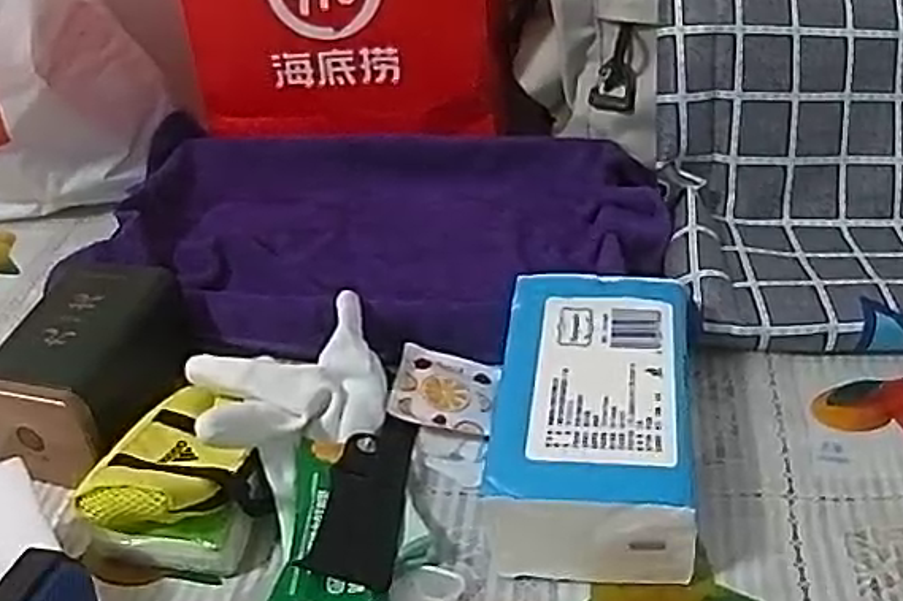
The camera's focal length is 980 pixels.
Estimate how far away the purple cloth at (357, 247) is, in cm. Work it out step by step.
Physical size ≈ 36.4 cm
Opposite edges: (102, 243), (664, 253)
Apparent size = √((664 − 102)² + (253 − 243)²) = 562 px
Distance = focal length × physical size ÷ apparent size = 980 × 36.4 ÷ 562 = 63.5 cm
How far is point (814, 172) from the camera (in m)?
0.629
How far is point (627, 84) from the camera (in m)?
0.678
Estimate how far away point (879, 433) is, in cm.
48.3
